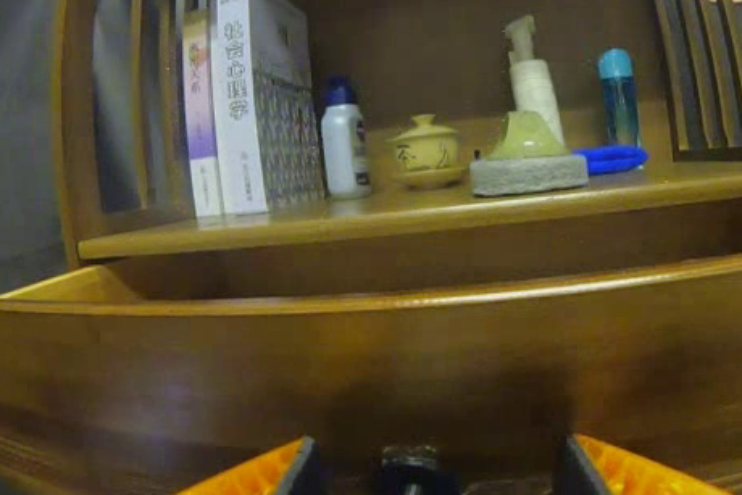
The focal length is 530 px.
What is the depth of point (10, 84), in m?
0.717
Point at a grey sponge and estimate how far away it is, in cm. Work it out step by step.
Pixel: (505, 174)
Edge pixels: (472, 178), (588, 173)
Span in the image = sqrt((588 - 472)**2 + (178 - 173)**2) = 116 px
True span ~ 7.2 cm
Distance from the camera = focal length * true span / span in the image = 530 * 7.2 / 116 = 32.9 cm
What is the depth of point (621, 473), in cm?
11.7
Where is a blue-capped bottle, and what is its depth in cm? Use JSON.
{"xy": [620, 91], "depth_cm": 50.8}
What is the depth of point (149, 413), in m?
0.150
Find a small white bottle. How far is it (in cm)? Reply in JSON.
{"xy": [347, 179], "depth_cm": 50.4}
